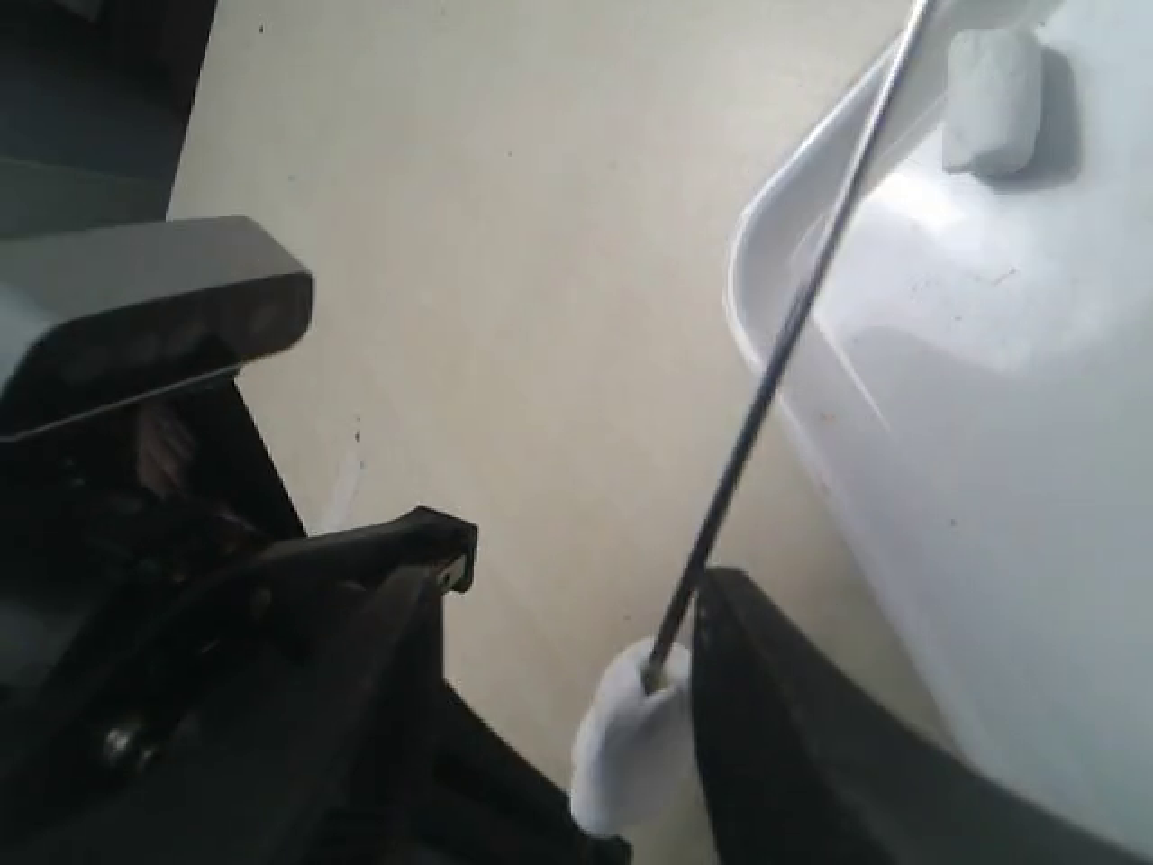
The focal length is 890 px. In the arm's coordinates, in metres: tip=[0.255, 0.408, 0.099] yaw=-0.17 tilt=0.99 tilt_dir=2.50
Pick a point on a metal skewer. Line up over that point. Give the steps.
Metal skewer: pixel (773, 370)
Where the gripper would land: (990, 564)
Offset right in the image ≈ -0.050 m
Offset up in the image ≈ 0.042 m
Image right, in the arm's axes = (cos(yaw), sin(yaw)) = (cos(-0.17), sin(-0.17)) = (0.986, -0.169)
Image up, in the arm's axes = (-sin(yaw), cos(yaw)) = (0.169, 0.986)
Move = offset right × image right + offset up × image up = -0.050 × (0.986, -0.169) + 0.042 × (0.169, 0.986) = (-0.042, 0.050) m
Target = tip + move = (0.255, 0.408) + (-0.042, 0.050) = (0.213, 0.458) m
Length of the move = √((-0.042)² + 0.050²) = 0.065 m
Already lined up (within 0.02 m)? 0.065 ≥ 0.02, so no
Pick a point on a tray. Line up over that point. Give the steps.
Tray: pixel (1009, 453)
Where the gripper would land: (990, 564)
Offset right in the image ≈ 0.003 m
Offset up in the image ≈ 0.024 m
Image right, in the arm's axes = (cos(yaw), sin(yaw)) = (cos(-0.17), sin(-0.17)) = (0.986, -0.169)
Image up, in the arm's axes = (-sin(yaw), cos(yaw)) = (0.169, 0.986)
Move = offset right × image right + offset up × image up = 0.003 × (0.986, -0.169) + 0.024 × (0.169, 0.986) = (0.007, 0.023) m
Target = tip + move = (0.255, 0.408) + (0.007, 0.023) = (0.262, 0.431) m
Length of the move = √(0.007² + 0.023²) = 0.024 m
Already lined up (within 0.02 m)? 0.024 ≥ 0.02, so no
